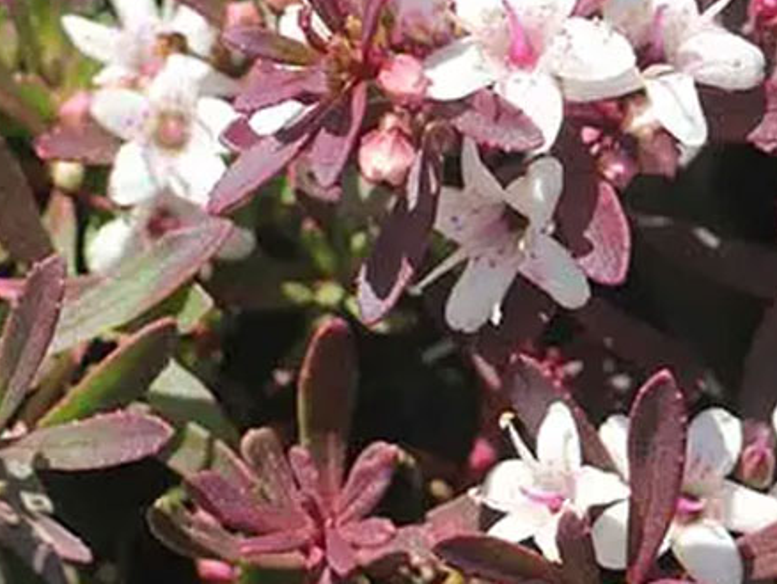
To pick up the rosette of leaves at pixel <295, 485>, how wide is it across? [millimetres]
Around 23 millimetres.
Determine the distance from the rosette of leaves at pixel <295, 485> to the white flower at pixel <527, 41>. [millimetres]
Around 55 millimetres.
